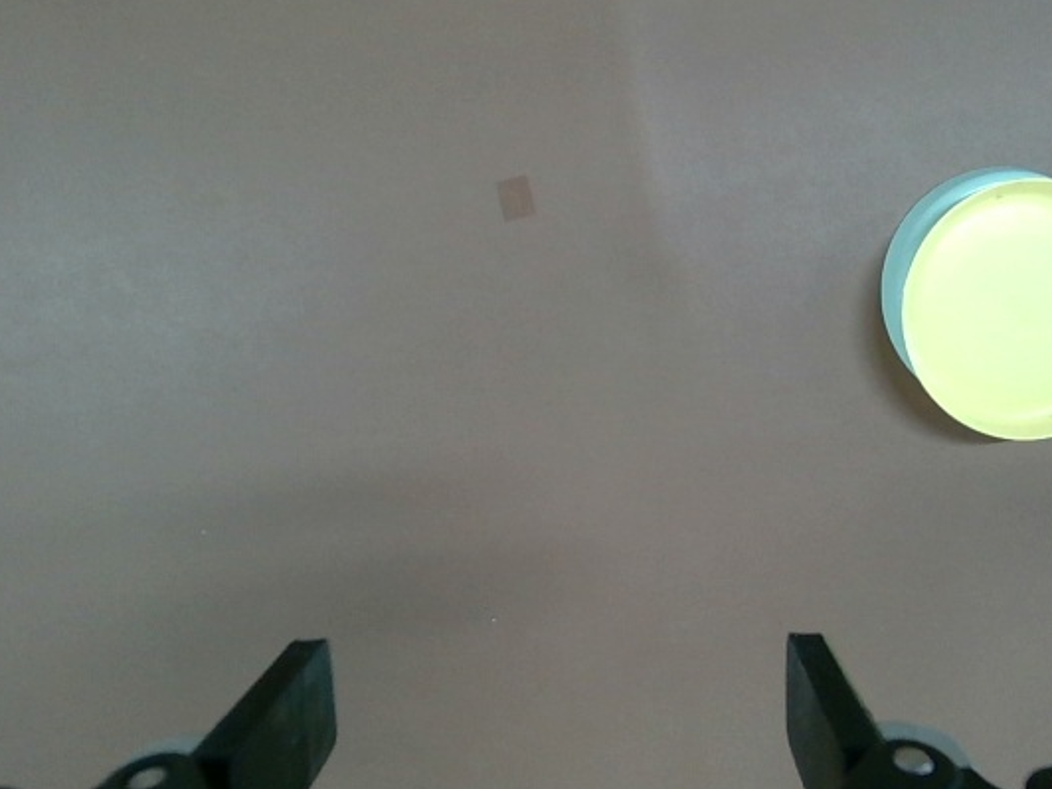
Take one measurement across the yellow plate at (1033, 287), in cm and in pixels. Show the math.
Actual size ≈ 18.7 cm
Edge pixels: (1030, 178), (1030, 438)
Apparent size = 438 - 178 = 260 px
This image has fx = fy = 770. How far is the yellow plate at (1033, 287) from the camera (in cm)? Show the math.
Depth = focal length · actual size / apparent size = 770 · 18.7 / 260 = 55.4 cm
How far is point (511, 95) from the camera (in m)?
0.556
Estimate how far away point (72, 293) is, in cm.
56.1
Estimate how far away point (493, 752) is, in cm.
58.7
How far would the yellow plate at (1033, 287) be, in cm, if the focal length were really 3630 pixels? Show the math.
Depth = focal length · actual size / apparent size = 3630 · 18.7 / 260 = 261.1 cm
